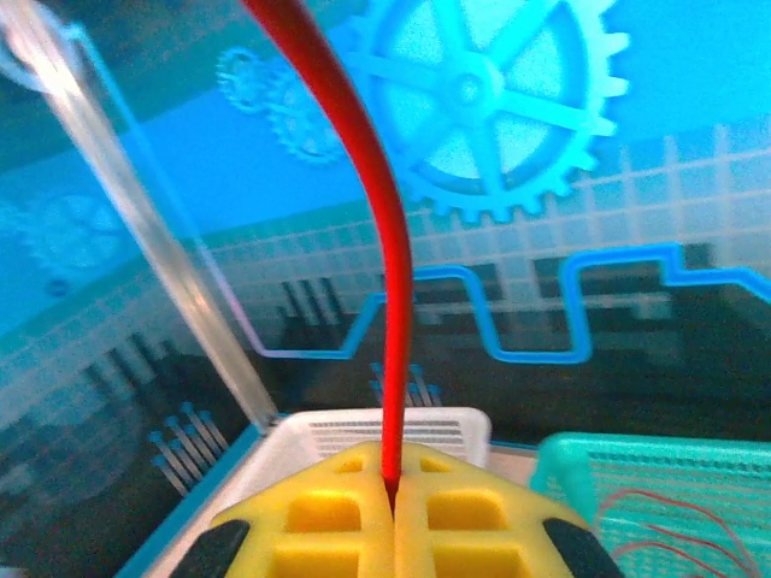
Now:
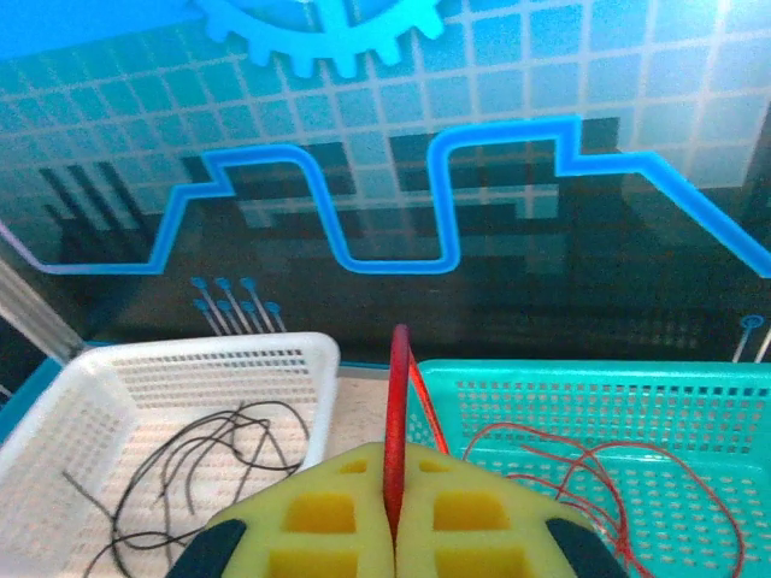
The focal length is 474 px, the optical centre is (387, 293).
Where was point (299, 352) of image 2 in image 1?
[456, 423]
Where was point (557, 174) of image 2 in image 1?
[665, 284]
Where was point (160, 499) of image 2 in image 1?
hidden
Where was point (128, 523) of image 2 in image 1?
hidden
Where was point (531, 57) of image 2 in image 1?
[636, 205]
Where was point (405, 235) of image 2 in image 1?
[543, 331]
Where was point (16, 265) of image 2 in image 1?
[246, 349]
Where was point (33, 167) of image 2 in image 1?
[278, 281]
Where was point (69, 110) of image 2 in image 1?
[311, 245]
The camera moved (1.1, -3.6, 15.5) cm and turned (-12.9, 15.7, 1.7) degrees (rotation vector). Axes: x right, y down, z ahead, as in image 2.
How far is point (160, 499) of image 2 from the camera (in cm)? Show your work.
In image 1: hidden, so can't triangulate
Depth by eye ≈ 51.2 cm
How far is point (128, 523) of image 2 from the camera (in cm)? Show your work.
In image 1: hidden, so can't triangulate
Depth by eye ≈ 49.9 cm
